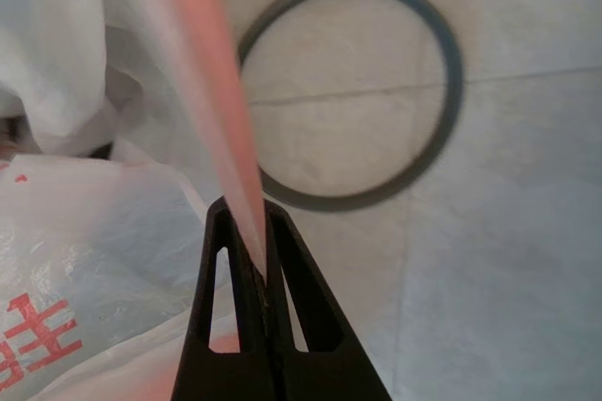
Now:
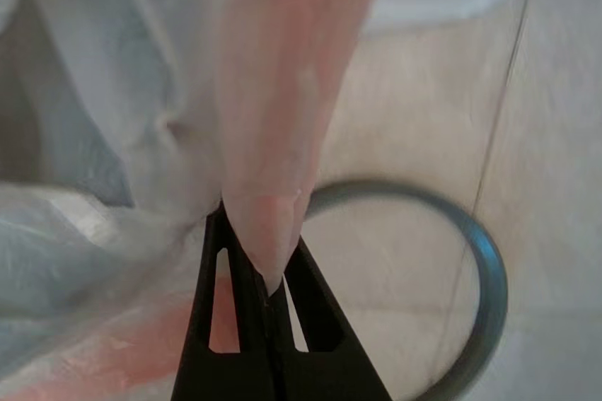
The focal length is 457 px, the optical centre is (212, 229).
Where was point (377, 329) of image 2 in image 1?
[357, 115]
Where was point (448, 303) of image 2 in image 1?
[417, 82]
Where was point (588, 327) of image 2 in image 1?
[561, 86]
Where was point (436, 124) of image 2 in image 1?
out of view
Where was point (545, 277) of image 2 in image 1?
[508, 43]
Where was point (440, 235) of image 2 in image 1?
[397, 20]
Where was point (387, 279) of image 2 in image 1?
[357, 69]
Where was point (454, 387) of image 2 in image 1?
[434, 158]
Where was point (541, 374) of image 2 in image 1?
[519, 138]
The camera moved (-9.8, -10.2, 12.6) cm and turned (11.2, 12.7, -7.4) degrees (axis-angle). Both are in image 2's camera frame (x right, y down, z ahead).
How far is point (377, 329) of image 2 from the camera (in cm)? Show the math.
Same point in image 1: (357, 115)
Lens distortion: small
With the camera's turn undone = (357, 115) rotated by (-11.2, -12.7, 7.4) degrees = (256, 221)
Disparity in x = 256 - 377 = -121 px
Pixels from centre = 256 - 212 = 44 px
Depth = (focal length × move right - pixels from centre × move ahead) / disparity = (457 × (-9.8) - 44 × 12.6) / (-121) = (-4478.6 - 554.4) / (-121) = -5033 / (-121) = 41.6 cm
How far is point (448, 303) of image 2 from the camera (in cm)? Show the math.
Same point in image 1: (417, 82)
Lens distortion: small
With the camera's turn undone = (417, 82) rotated by (-11.2, -12.7, 7.4) degrees = (309, 201)
Disparity in x = 309 - 448 = -139 px
Pixels from centre = 309 - 212 = 97 px
Depth = (focal length × move right - pixels from centre × move ahead) / disparity = (457 × (-9.8) - 97 × 12.6) / (-139) = (-4478.6 - 1222.2) / (-139) = -5700.8 / (-139) = 41.0 cm
